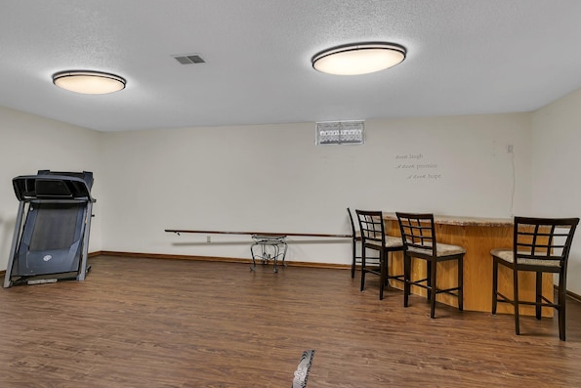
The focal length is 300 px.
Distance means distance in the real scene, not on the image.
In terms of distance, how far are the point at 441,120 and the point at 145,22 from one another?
433cm

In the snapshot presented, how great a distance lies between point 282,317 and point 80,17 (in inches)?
117

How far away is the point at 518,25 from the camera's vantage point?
7.40ft

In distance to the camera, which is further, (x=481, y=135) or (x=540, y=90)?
(x=481, y=135)

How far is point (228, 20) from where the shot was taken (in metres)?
2.25

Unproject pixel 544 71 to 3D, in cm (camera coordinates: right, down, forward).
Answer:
(261, -125, 309)

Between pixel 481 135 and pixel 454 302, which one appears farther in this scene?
pixel 481 135

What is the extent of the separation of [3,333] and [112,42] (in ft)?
8.76

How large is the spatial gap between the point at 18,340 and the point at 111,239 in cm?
390

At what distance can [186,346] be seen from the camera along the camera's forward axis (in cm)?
243

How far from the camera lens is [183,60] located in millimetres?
2927

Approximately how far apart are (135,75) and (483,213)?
5.11 m

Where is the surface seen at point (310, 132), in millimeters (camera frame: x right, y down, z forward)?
(346, -1077, 5326)

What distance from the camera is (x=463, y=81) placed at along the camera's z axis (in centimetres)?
336

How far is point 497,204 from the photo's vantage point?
4.59m

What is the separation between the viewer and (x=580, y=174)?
138 inches

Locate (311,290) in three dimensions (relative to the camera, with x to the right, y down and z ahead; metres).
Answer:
(0.27, 1.24, 3.87)

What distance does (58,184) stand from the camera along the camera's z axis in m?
4.34

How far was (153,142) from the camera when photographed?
5.99 metres

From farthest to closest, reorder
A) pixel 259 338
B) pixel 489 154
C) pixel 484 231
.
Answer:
1. pixel 489 154
2. pixel 484 231
3. pixel 259 338

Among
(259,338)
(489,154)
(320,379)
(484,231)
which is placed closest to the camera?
(320,379)

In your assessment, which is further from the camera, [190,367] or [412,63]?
[412,63]

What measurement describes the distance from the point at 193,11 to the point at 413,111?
354 centimetres
